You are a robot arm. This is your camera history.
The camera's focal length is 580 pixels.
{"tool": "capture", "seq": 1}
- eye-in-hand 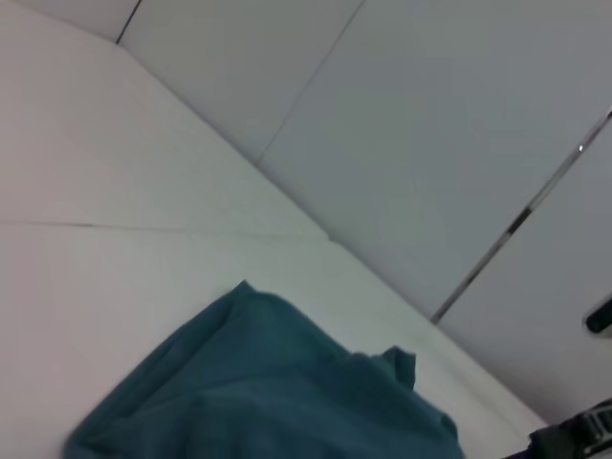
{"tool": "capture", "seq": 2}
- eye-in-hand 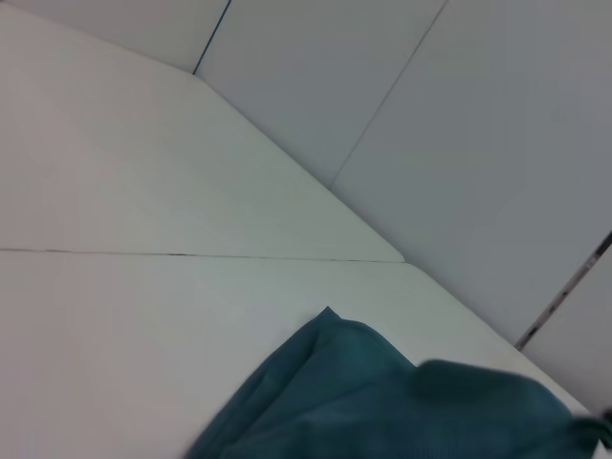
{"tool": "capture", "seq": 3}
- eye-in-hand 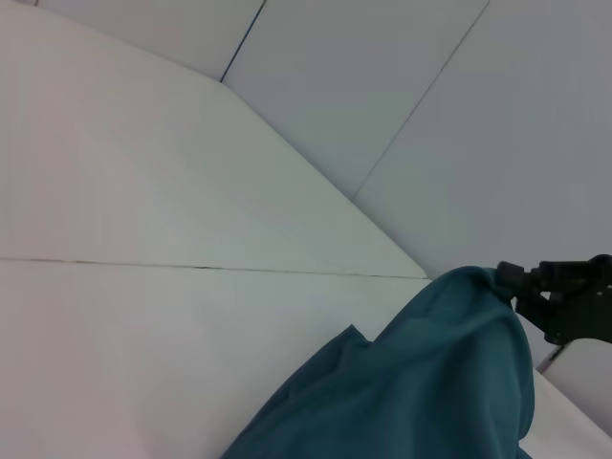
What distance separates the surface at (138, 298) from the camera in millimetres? 401 mm from the camera.
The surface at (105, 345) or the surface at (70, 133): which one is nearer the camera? The surface at (105, 345), I think.
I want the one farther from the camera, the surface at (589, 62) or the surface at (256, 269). Farther: the surface at (589, 62)
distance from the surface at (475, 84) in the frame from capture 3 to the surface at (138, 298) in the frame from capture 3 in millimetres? I'd say 642 mm.
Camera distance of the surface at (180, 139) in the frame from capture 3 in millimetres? Roughly 735 mm from the viewpoint.
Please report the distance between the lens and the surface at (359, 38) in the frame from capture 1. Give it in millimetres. 882 mm or so.
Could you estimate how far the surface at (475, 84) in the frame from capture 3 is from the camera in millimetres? Roughly 857 mm.
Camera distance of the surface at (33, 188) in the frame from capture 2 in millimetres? I'd estimate 455 mm.
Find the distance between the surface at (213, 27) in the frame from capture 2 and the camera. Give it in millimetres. It's about 1107 mm away.
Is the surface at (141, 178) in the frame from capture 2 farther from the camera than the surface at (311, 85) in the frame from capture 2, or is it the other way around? My answer is the surface at (311, 85) in the frame from capture 2.
